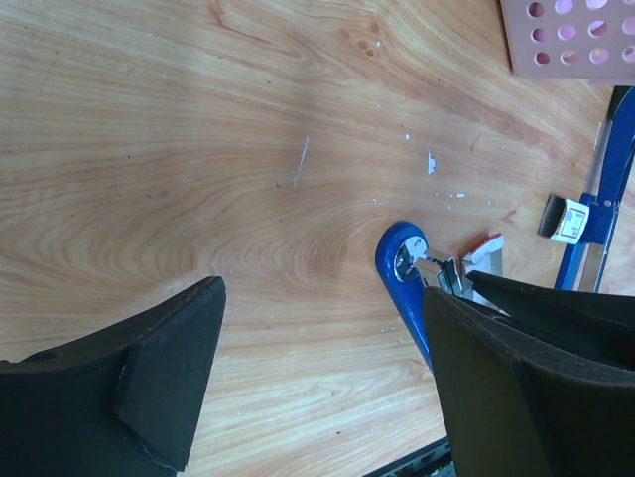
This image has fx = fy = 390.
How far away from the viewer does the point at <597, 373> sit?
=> About 6.7 centimeters.
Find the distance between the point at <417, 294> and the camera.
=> About 23.7 centimeters.
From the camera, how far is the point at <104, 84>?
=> About 12.4 centimeters.
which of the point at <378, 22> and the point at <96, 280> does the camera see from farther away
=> The point at <378, 22>.
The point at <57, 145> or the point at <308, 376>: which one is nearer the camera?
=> The point at <57, 145>.
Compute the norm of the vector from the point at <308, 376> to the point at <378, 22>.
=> About 18.6 centimeters.
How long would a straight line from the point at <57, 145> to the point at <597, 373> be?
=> About 15.2 centimeters.
